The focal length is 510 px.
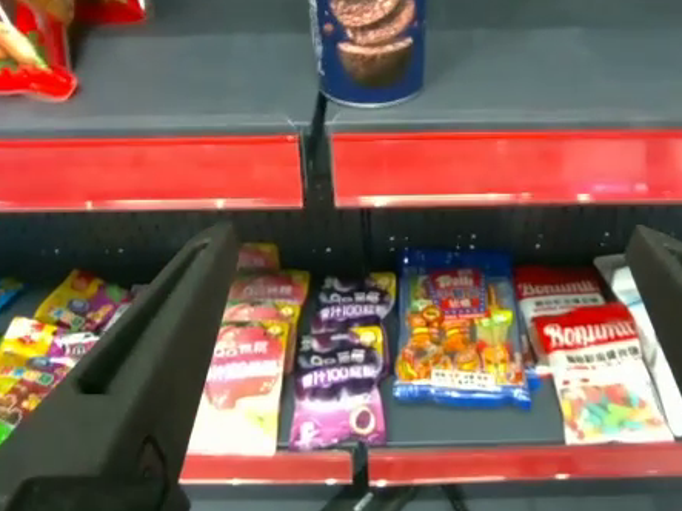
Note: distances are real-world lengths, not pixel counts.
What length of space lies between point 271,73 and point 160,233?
47.5 cm

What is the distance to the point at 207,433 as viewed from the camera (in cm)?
59.8

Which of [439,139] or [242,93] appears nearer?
[439,139]

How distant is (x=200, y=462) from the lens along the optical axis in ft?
1.953

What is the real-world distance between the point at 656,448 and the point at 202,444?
519 mm

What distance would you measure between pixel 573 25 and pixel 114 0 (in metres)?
0.356

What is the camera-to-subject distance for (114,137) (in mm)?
301

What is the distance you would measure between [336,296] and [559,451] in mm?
342

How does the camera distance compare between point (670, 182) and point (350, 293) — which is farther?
point (350, 293)

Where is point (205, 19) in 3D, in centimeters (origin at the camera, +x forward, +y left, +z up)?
(41.8, 10.5, 18.7)

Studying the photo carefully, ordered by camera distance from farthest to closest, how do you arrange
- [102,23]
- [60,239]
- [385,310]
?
[60,239] > [385,310] > [102,23]

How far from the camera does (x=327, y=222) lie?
0.713 meters

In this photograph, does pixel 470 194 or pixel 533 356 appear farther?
pixel 533 356

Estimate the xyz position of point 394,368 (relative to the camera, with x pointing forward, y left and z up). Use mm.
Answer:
(632, -70, -143)

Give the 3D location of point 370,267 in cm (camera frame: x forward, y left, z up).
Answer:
(75.7, -4.6, -1.8)

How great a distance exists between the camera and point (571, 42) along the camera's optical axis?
13.55 inches

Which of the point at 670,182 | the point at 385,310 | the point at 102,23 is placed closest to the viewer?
the point at 670,182

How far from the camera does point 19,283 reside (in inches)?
31.55

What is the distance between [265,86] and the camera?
325 mm

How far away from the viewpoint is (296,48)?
0.368 metres

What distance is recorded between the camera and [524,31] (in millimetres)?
363

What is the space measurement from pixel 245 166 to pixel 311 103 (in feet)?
0.181

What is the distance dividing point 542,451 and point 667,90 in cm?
41.6
